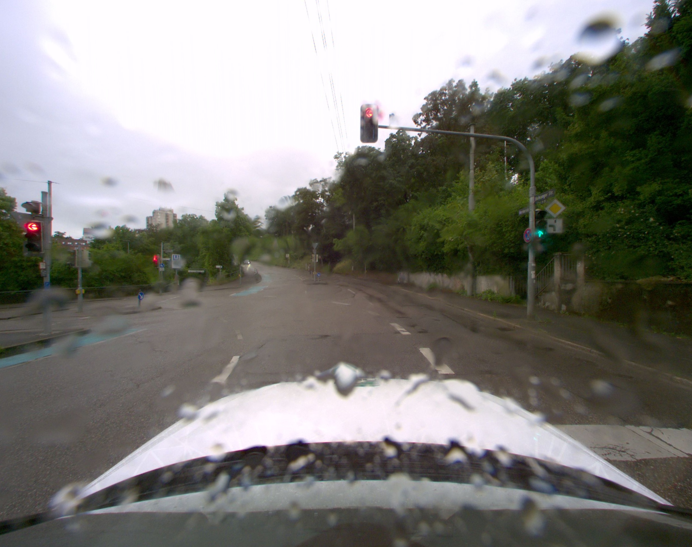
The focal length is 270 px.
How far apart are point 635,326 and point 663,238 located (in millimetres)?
2204

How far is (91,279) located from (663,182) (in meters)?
33.0

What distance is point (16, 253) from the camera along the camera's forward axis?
72.2ft

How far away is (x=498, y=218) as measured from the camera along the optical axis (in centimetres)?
1171

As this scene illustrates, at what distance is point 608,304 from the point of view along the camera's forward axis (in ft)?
24.5

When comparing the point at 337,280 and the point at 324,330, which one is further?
the point at 337,280

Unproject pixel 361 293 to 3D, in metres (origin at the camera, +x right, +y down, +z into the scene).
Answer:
(1.02, 1.31, 18.07)

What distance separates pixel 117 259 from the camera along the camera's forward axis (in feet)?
82.2

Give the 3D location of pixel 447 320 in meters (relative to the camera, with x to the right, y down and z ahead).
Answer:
(3.35, 1.51, 8.91)

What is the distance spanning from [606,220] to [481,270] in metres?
6.94

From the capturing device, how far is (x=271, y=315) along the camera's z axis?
10.4m

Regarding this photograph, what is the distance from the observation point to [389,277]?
31.2m

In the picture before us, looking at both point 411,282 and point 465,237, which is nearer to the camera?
point 465,237

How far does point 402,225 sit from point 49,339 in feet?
74.2

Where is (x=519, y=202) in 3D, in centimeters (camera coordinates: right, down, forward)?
(705, -283, 1093)

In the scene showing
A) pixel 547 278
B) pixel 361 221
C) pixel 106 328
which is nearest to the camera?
pixel 106 328

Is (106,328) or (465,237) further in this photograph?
(465,237)

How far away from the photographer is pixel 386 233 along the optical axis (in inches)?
1032

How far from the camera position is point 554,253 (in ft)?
30.8

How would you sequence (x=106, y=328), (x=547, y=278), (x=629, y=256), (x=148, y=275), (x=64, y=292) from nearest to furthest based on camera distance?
1. (x=629, y=256)
2. (x=106, y=328)
3. (x=547, y=278)
4. (x=64, y=292)
5. (x=148, y=275)

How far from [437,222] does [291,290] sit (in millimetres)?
12025

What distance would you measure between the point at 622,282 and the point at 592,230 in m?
1.72

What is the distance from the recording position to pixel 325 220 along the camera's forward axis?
59.7m
